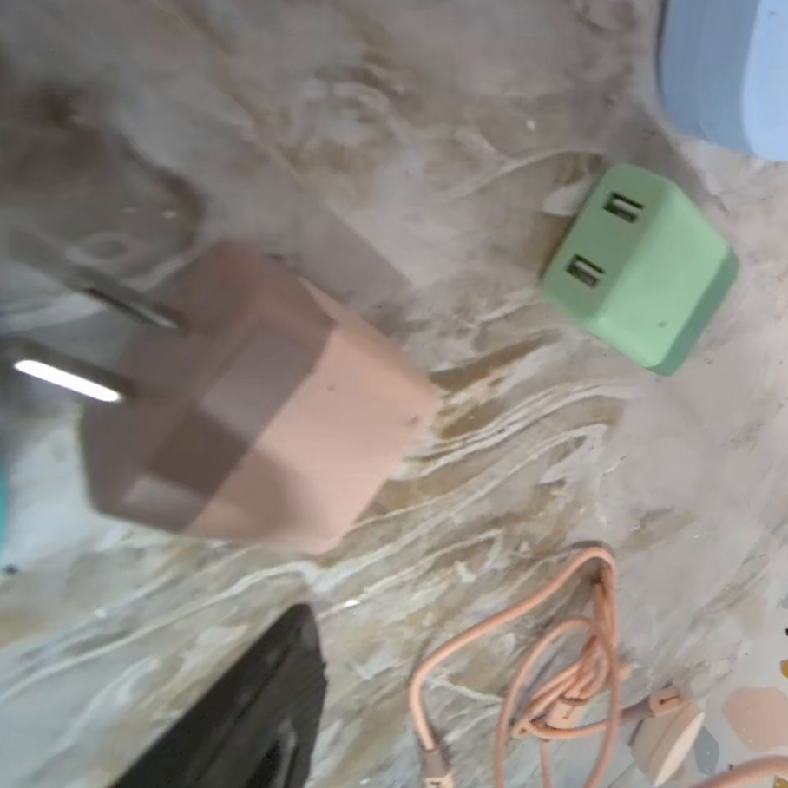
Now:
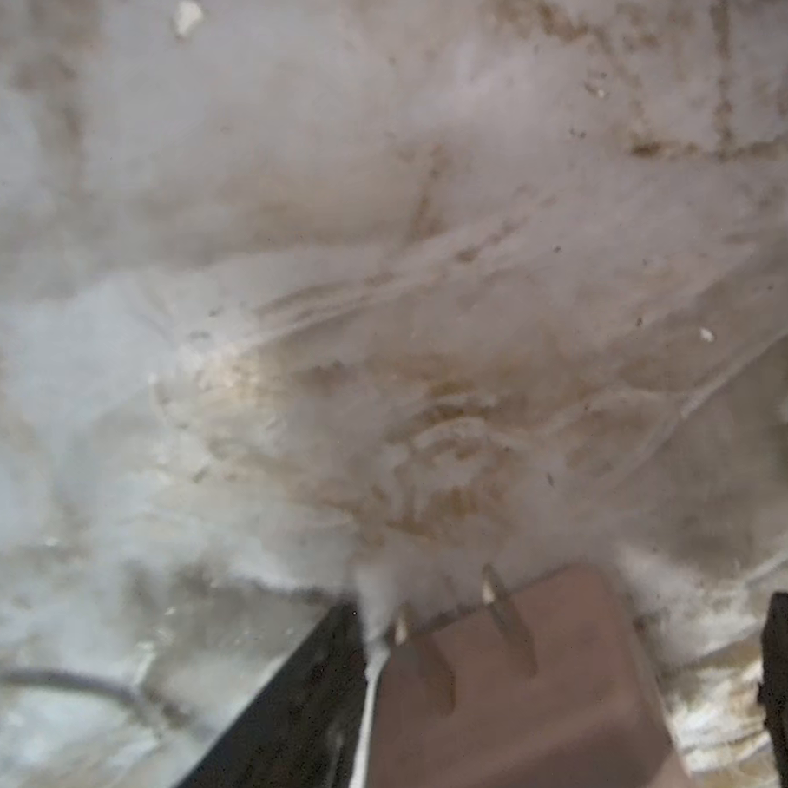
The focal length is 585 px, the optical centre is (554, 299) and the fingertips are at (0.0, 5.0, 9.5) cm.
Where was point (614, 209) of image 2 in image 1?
[522, 6]
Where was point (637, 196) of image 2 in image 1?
[535, 8]
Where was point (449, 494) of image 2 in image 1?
[336, 146]
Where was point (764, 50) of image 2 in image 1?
out of view
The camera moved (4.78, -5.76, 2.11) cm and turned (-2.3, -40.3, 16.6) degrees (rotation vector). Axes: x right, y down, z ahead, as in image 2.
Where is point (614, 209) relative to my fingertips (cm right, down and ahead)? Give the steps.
Match in image 1: (522, 6)
Lens distortion: small
With the camera's turn undone = (522, 6) rotated by (2.3, 40.3, -16.6) degrees = (874, -124)
Parallax in y = -124 - 209 = -333 px
Pixels from centre = -124 - 299 = -423 px
Depth = (focal length × move down - pixels from centre × move ahead) / parallax = (585 × (-5.76) - (-423) × 2.11) / (-333) = (-3369.6 - (-892.53)) / (-333) = -2477.07 / (-333) = 7.4 cm
Right of the camera = (x - centre x) × depth / focal length = (614 - 554) × 7.4 / 585 = 0.8 cm
Down from the camera = (y - centre y) × depth / focal length = (209 - 299) × 7.4 / 585 = -1.1 cm
Offset = (right, down, depth) - fingertips = (0.8, -1.1, 7.4) - (0.0, 5.0, 9.5) = (0.8, -6.1, -2.1) cm
Would closing now pinch that exact spot? no
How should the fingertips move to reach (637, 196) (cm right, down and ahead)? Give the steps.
Match in image 1: (535, 8)
Lens distortion: small
With the camera's turn undone = (535, 8) rotated by (2.3, 40.3, -16.6) degrees = (892, -134)
Parallax in y = -134 - 196 = -330 px
Pixels from centre = -134 - 299 = -433 px
Depth = (focal length × move down - pixels from centre × move ahead) / parallax = (585 × (-5.76) - (-433) × 2.11) / (-330) = (-3369.6 - (-913.63)) / (-330) = -2455.97 / (-330) = 7.4 cm
Right of the camera = (x - centre x) × depth / focal length = (637 - 554) × 7.4 / 585 = 1.0 cm
Down from the camera = (y - centre y) × depth / focal length = (196 - 299) × 7.4 / 585 = -1.3 cm
Offset = (right, down, depth) - fingertips = (1.0, -1.3, 7.4) - (0.0, 5.0, 9.5) = (1.0, -6.3, -2.1) cm
Would closing now pinch that exact spot? no
